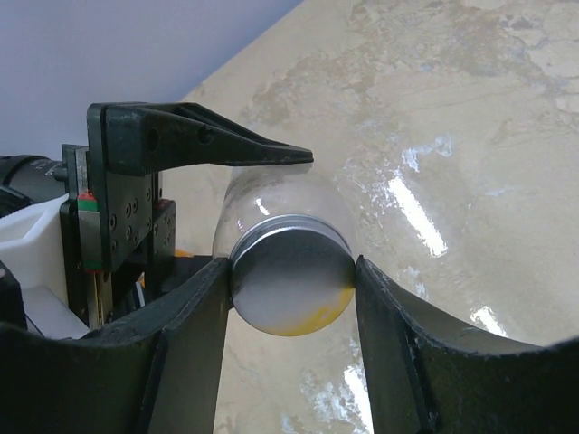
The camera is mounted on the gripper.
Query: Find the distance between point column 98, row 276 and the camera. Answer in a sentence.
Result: The photo places point column 98, row 276 at a depth of 13.8 centimetres.
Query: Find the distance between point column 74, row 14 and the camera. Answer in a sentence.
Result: The photo places point column 74, row 14 at a depth of 49.9 centimetres.
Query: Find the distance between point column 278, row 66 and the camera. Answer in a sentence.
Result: The photo places point column 278, row 66 at a depth of 55.8 centimetres.
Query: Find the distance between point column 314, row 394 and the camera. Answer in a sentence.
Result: The photo places point column 314, row 394 at a depth of 39.7 centimetres.
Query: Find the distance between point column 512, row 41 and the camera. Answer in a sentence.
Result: The photo places point column 512, row 41 at a depth of 41.0 centimetres.
